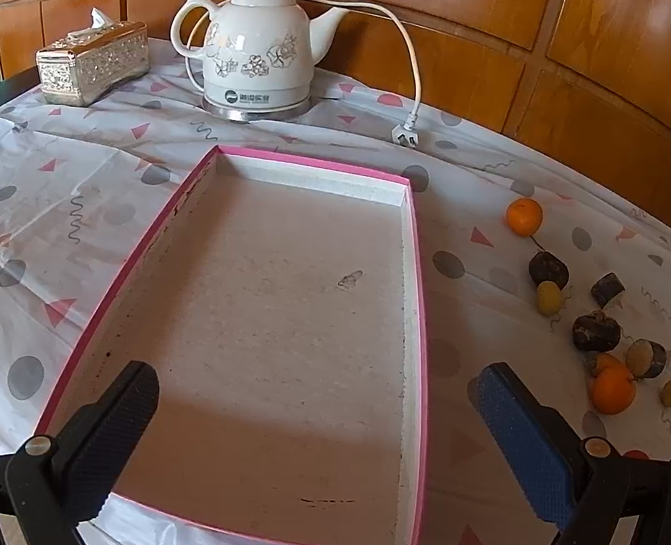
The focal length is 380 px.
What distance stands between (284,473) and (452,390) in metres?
0.117

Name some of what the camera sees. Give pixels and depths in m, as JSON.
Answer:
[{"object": "silver tissue box", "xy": [93, 62], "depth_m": 0.415}]

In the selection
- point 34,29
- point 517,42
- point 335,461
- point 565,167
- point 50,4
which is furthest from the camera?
point 34,29

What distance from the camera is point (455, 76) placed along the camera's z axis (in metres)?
0.467

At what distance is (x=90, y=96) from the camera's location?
17.35 inches

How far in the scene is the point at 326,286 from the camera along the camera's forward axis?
0.271 meters

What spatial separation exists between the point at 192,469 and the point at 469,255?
275mm

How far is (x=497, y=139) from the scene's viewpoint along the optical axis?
482 millimetres

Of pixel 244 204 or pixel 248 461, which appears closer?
pixel 248 461

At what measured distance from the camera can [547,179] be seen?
452 millimetres

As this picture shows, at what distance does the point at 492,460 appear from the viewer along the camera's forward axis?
0.198m

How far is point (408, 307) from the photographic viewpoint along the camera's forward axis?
259 millimetres

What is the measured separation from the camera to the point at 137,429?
0.284 ft

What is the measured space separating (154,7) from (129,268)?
24.91 inches

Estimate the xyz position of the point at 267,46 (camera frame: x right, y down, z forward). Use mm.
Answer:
(-77, -260, 382)

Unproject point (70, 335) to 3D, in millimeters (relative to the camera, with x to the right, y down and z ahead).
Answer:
(-171, 43, 203)

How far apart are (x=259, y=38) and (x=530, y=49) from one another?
353mm

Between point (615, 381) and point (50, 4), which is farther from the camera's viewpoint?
point (50, 4)
